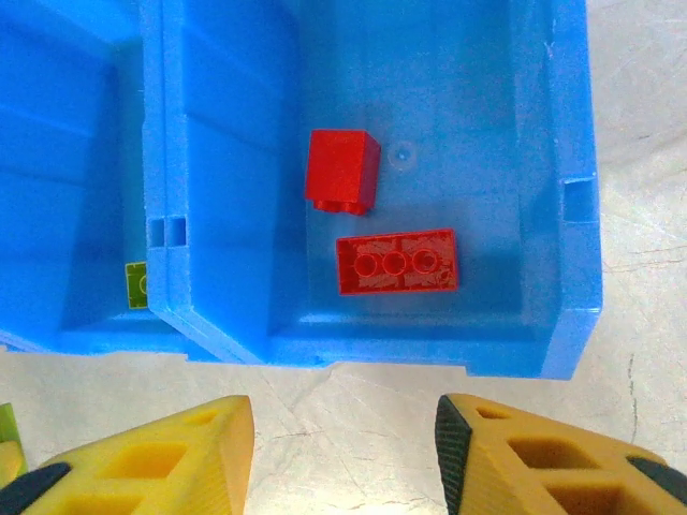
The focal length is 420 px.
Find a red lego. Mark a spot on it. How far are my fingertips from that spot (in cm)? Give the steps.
Where the fingertips would meet: pixel (345, 417), depth ≈ 9.3 cm
Red lego: pixel (345, 156), depth ≈ 22.8 cm
Ahead = object depth - fingertip depth = 22.8 - 9.3 = 13.5 cm
Right of the fingertips ≈ 0.2 cm
Down from the fingertips ≈ -9.1 cm
Distance = √(ahead² + right² + down²) = √(13.5² + 0.2² + (-9.1)²) = 16.3 cm
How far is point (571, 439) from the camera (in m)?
0.07
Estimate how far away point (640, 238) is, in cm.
21.0
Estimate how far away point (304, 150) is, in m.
0.26
